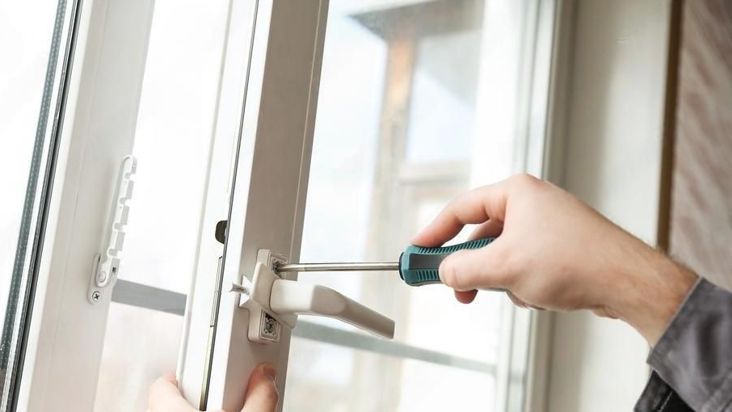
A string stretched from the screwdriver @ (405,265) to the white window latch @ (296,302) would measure 83 millimeters.
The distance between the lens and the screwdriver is 732 millimeters.
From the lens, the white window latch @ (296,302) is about 751 millimeters away.
